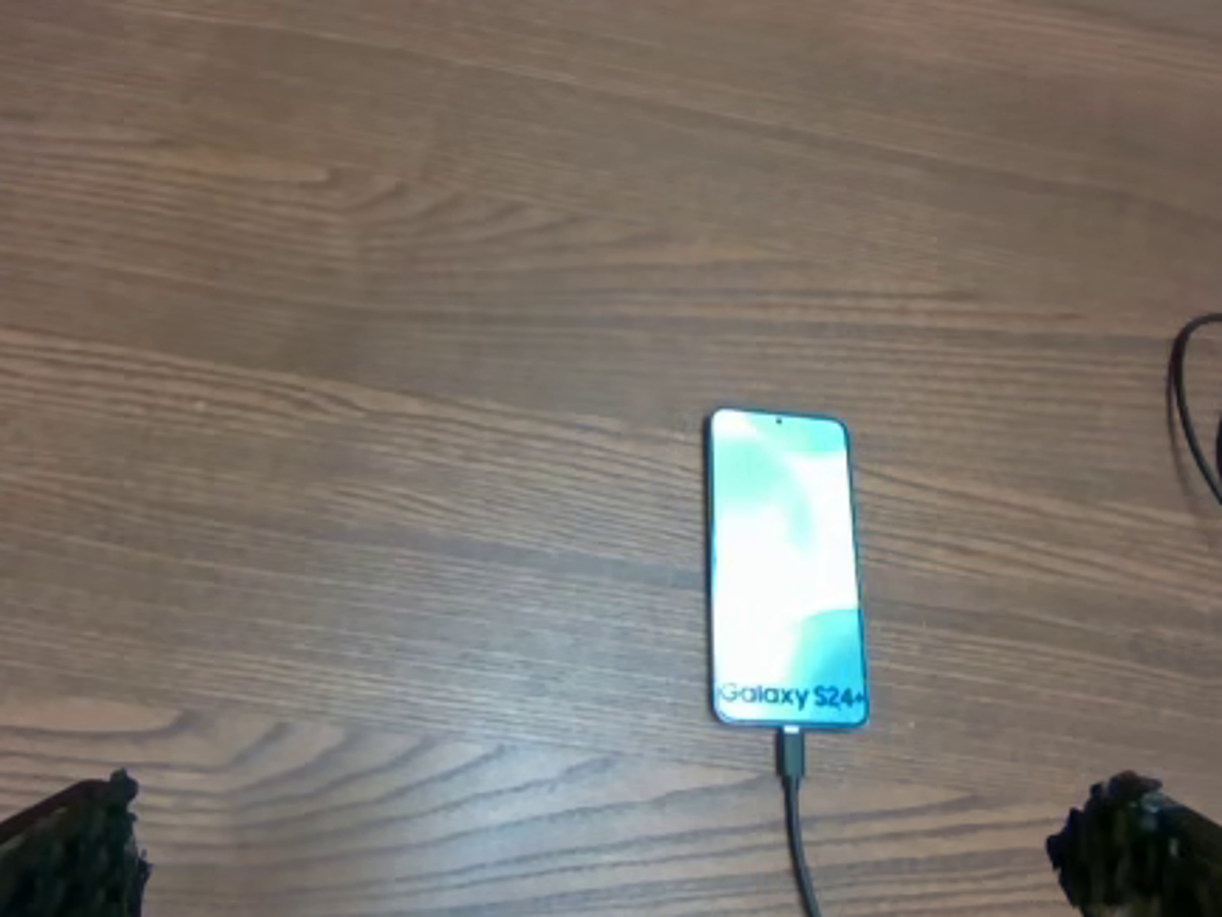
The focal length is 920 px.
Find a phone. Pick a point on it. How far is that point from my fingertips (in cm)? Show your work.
Where the fingertips would meet: pixel (568, 834), depth: about 9.5 cm
Phone: pixel (785, 616), depth: about 44.1 cm
Forward = object depth - fingertip depth = 44.1 - 9.5 = 34.6 cm
Right of the fingertips: about 10.1 cm
Down from the fingertips: about 1.7 cm
Distance = sqrt(forward^2 + right^2 + down^2) = sqrt(34.6^2 + 10.1^2 + 1.7^2) = 36.1 cm
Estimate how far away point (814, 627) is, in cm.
44.2
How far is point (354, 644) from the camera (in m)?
0.406
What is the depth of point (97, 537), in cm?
40.1
